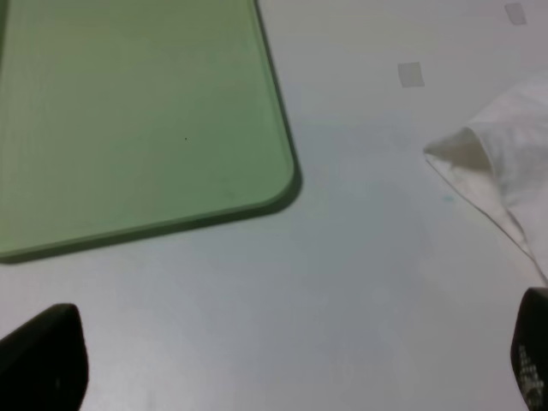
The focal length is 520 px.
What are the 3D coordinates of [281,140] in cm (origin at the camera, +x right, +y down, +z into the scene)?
(0.2, -5.7, 43.8)

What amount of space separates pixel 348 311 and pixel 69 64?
348mm

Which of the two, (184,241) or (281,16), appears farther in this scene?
(281,16)

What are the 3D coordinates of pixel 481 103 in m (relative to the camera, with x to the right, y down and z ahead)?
(0.175, -0.091, 0.451)

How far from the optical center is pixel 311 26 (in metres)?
0.510

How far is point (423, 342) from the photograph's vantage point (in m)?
0.353

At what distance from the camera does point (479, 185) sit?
0.406 metres

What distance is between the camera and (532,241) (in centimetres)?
37.8

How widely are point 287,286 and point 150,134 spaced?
18.3 centimetres

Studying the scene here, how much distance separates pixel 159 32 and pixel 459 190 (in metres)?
0.318

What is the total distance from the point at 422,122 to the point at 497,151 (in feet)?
0.270

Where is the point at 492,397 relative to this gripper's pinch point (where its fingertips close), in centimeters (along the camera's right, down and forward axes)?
(4.0, 0.8, -1.9)

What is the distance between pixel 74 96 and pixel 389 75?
28.7 centimetres

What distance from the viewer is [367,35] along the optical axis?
0.500m

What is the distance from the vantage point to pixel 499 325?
0.337ft

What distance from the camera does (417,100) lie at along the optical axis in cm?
45.7

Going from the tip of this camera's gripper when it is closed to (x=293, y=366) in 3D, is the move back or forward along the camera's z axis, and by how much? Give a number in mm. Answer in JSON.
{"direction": "forward", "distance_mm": 227}

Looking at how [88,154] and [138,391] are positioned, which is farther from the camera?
[88,154]

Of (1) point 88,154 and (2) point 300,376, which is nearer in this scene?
(2) point 300,376

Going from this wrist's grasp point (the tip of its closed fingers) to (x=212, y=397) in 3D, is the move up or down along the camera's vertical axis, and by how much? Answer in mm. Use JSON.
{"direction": "down", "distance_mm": 94}

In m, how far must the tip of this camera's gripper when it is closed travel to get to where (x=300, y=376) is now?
0.238

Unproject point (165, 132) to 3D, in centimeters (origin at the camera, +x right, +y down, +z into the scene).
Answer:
(-9.8, -6.6, 45.0)

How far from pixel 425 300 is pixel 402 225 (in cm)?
6.1

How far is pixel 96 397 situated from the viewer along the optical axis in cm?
9.9

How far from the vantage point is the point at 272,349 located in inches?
14.05
